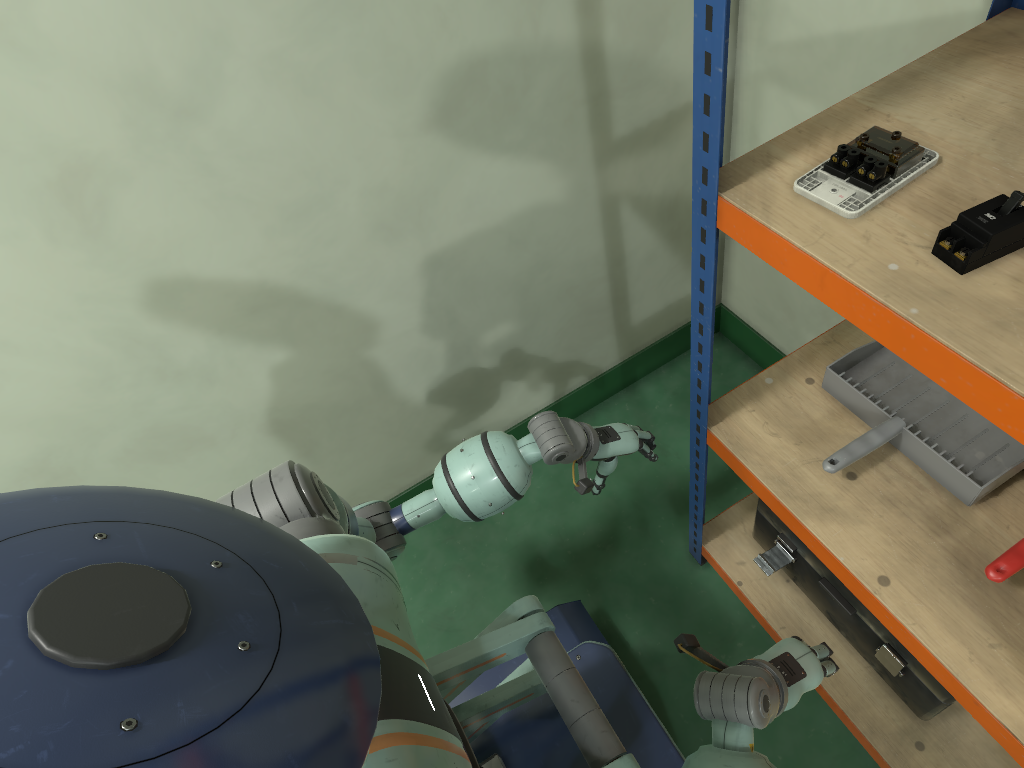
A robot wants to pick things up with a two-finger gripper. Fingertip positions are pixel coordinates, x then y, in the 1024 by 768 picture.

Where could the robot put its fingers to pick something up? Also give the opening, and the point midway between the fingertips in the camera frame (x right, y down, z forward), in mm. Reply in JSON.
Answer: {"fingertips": [[833, 149], [899, 195]], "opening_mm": 89, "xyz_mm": [333, -200, 617]}

